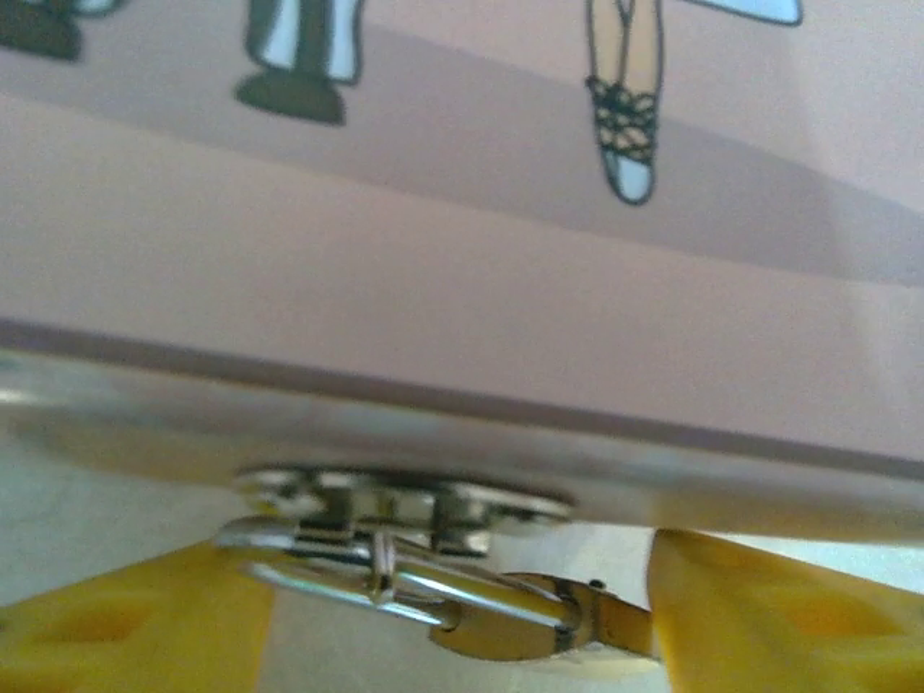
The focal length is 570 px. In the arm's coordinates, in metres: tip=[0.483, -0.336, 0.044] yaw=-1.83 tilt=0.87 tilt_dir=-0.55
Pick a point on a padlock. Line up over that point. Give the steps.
Padlock: at (527, 625)
Spot straight below the gripper: (458, 562)
Offset right in the image ≈ 0.006 m
Offset up in the image ≈ -0.009 m
Image right, in the arm's axes = (cos(yaw), sin(yaw)) = (cos(-1.83), sin(-1.83)) = (-0.256, -0.967)
Image up, in the arm's axes = (-sin(yaw), cos(yaw)) = (0.967, -0.256)
Move = offset right × image right + offset up × image up = 0.006 × (-0.256, -0.967) + (-0.009) × (0.967, -0.256) = (-0.010, -0.003) m
New position = tip + move = (0.483, -0.336) + (-0.010, -0.003) = (0.473, -0.339) m
Length of the move = √((-0.010)² + (-0.003)²) = 0.010 m
Lined up before the move (within 0.02 m)? 0.010 < 0.02, so yes
